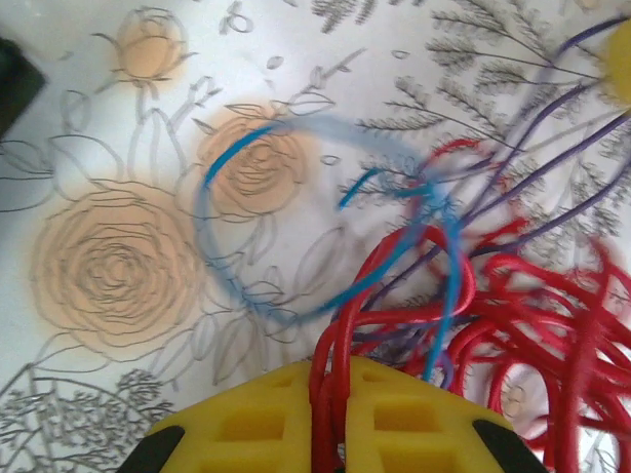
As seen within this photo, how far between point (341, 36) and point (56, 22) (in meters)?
0.072

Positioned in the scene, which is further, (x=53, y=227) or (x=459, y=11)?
(x=459, y=11)

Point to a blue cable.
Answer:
(210, 174)

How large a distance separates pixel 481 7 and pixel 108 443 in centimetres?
15.6

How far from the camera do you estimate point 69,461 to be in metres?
0.092

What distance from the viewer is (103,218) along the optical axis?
9.6 cm

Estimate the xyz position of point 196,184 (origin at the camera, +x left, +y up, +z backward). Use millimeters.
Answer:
(30, 13, -101)

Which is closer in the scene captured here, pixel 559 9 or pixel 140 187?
pixel 140 187

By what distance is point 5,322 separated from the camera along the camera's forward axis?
9.2 centimetres

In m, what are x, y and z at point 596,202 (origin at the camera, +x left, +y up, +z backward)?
(-0.087, 0.010, -0.121)

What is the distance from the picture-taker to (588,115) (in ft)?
0.403

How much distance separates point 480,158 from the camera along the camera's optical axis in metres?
0.115

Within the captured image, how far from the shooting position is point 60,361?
93mm

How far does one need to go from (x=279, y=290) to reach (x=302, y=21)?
0.073 meters

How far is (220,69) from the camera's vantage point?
10.4cm

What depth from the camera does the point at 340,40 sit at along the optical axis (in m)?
0.110

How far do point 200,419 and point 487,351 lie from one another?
8.0 cm
